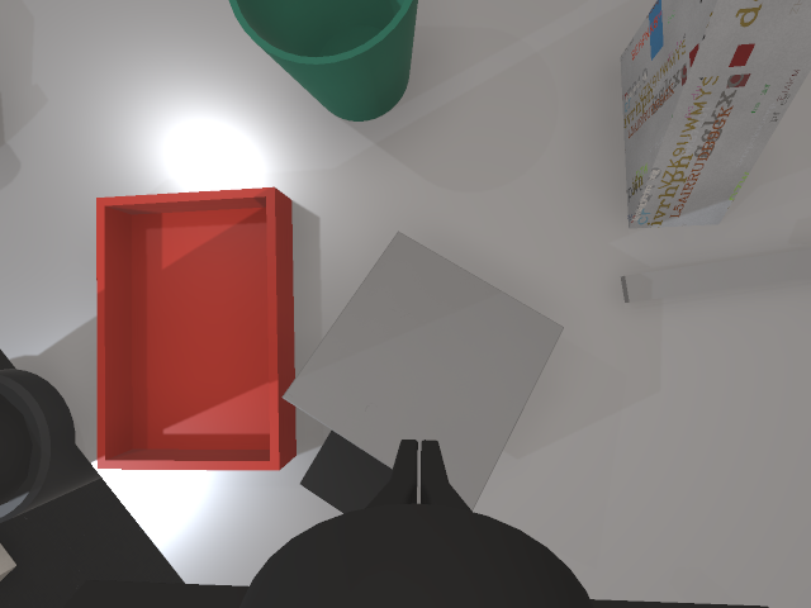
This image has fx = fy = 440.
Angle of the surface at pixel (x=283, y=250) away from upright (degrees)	0
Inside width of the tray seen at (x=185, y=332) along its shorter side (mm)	95
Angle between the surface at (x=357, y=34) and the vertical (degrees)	90
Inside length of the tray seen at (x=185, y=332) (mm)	142
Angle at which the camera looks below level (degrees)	84
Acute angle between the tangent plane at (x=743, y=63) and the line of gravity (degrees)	37
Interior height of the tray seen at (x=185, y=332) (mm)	21
